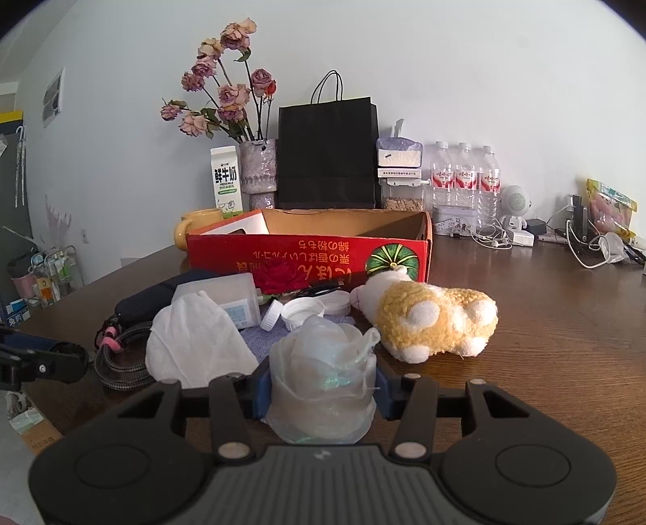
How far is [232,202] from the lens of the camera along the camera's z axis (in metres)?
0.76

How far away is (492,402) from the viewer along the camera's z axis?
77 mm

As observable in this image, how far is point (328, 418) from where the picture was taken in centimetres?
11.3

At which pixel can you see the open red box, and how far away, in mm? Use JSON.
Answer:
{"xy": [307, 253], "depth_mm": 343}

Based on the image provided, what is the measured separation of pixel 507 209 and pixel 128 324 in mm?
808

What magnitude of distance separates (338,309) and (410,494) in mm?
252

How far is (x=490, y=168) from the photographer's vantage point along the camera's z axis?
0.63 metres

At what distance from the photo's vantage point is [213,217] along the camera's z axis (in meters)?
0.59

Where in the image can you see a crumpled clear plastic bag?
[323,384]

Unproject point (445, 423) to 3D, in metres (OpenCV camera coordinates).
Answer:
(0.076, 0.083, 0.165)

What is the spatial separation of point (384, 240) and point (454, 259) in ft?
0.74

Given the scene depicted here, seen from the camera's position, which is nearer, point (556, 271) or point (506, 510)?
point (506, 510)

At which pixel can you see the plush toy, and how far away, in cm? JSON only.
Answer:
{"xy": [436, 323], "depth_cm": 20.2}

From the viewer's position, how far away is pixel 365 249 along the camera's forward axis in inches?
12.63

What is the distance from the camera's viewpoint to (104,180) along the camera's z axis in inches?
43.47

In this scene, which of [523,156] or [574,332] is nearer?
[574,332]

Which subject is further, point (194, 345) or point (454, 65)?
point (454, 65)

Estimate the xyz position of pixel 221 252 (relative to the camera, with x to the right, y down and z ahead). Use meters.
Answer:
(-0.136, -0.052, 0.383)

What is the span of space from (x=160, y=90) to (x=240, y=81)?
402mm

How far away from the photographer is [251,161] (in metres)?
0.73
